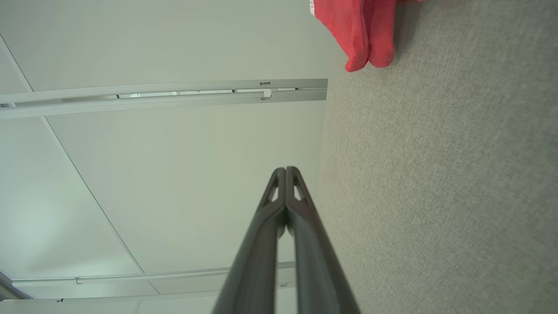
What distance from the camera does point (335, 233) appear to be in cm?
38.9

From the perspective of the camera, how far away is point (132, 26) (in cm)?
55.6

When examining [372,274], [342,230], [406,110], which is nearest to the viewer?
[406,110]

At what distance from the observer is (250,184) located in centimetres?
85.1

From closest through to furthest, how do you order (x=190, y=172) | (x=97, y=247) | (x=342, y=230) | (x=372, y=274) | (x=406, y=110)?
(x=406, y=110) < (x=372, y=274) < (x=342, y=230) < (x=190, y=172) < (x=97, y=247)

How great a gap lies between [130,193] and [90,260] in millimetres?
596

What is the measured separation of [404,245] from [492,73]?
6.23 inches

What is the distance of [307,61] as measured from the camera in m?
0.63

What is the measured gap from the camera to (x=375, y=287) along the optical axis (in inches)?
10.13

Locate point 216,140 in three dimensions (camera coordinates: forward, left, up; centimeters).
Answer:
(74.5, 21.1, 5.6)

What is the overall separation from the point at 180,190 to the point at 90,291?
3.553 feet

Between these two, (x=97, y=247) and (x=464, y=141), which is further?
(x=97, y=247)

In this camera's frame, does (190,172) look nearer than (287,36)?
No

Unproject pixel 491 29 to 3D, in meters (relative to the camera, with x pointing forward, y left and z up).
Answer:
(0.113, -0.122, 0.072)

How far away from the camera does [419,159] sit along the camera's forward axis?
0.569 feet

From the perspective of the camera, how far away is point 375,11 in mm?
156

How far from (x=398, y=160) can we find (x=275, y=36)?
0.53 metres

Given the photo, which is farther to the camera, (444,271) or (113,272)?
(113,272)

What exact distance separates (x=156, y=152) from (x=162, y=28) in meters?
0.40

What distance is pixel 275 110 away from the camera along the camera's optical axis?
70.2cm

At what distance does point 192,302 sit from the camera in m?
1.22

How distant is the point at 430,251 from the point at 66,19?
0.90 metres

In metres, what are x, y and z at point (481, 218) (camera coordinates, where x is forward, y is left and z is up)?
(0.127, -0.127, -0.038)
